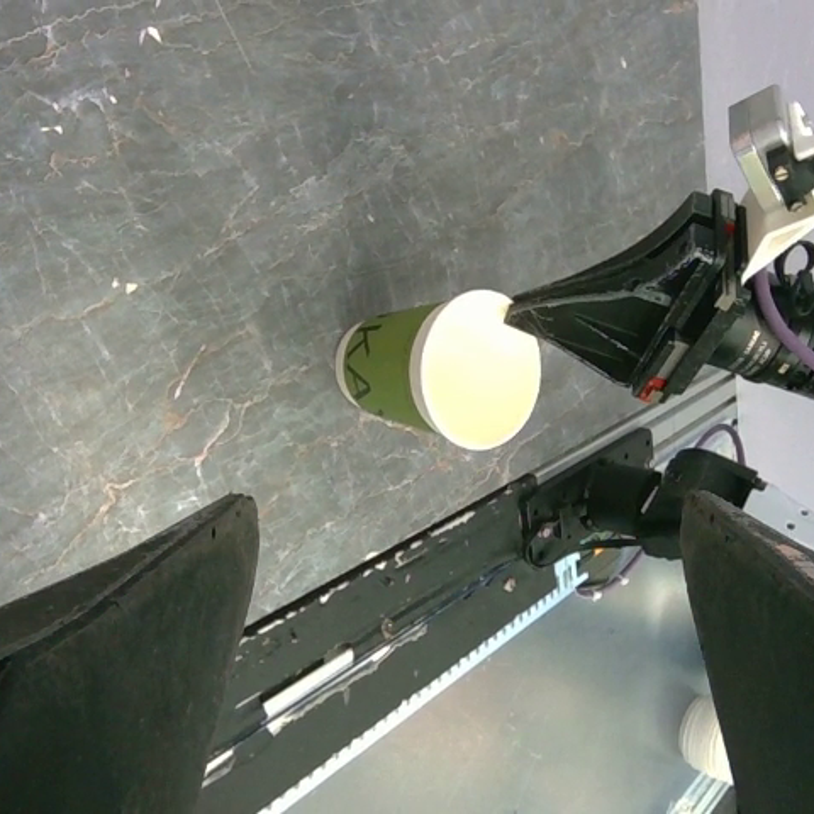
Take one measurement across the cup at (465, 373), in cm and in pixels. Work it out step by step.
Real size ≈ 11.8 cm
Endpoints: (354, 404), (539, 354)
Size in pixels = √((539 - 354)² + (404 - 354)²) = 192 px
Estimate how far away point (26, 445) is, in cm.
34.7
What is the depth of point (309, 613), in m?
0.476
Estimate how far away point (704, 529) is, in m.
0.129
